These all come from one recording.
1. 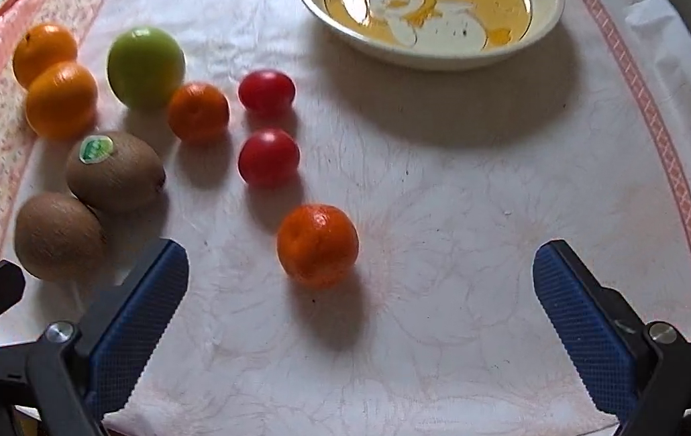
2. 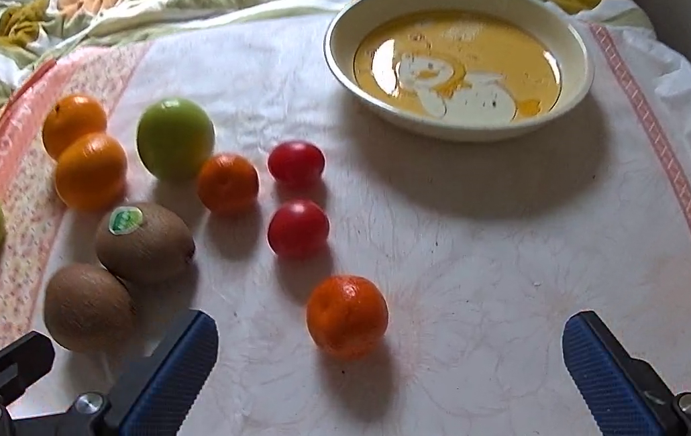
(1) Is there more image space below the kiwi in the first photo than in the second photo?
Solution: yes
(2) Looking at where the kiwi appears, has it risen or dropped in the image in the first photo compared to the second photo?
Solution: risen
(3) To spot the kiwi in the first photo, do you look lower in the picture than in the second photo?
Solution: no
